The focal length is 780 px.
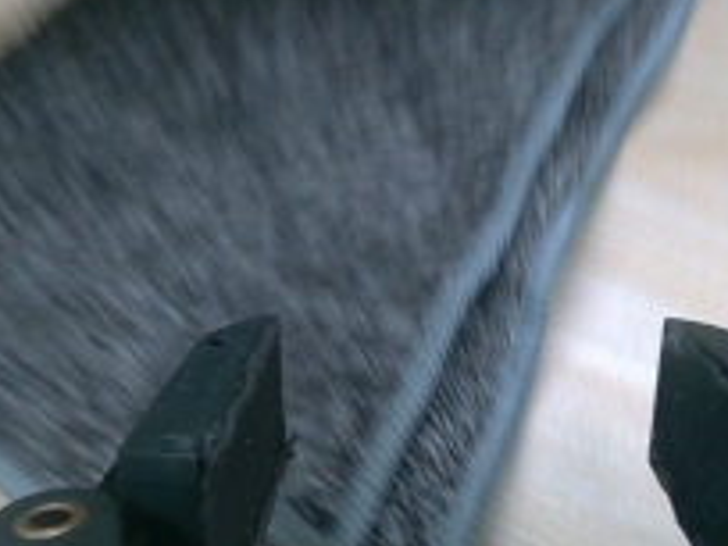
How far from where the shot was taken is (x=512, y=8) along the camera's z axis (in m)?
0.210

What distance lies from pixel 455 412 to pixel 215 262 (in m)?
0.061

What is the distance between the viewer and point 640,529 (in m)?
0.125

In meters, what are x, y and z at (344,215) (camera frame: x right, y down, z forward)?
(-0.004, -0.012, 0.172)

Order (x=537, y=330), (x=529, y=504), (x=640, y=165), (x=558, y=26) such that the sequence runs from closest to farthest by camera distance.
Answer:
(x=529, y=504)
(x=537, y=330)
(x=640, y=165)
(x=558, y=26)

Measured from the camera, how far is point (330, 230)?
170 mm

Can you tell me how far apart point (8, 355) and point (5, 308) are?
1.2cm

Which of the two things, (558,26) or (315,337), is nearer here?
(315,337)

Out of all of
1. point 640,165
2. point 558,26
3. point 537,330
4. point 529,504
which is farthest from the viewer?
point 558,26

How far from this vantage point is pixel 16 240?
175 millimetres

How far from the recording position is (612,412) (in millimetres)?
139

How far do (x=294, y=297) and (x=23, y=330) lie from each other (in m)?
0.055

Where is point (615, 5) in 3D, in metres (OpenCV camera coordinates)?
(0.068, -0.071, 0.209)

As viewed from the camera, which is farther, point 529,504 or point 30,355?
point 30,355

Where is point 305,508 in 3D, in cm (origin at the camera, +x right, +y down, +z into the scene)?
(-1.0, 4.1, 13.2)

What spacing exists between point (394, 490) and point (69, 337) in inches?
2.89

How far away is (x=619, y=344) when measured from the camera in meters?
0.148

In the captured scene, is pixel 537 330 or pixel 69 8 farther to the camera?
pixel 69 8

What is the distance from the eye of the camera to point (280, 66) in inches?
7.98

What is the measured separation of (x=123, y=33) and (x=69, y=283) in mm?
82

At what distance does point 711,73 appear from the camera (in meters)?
0.192

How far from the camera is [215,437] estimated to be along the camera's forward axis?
0.071m
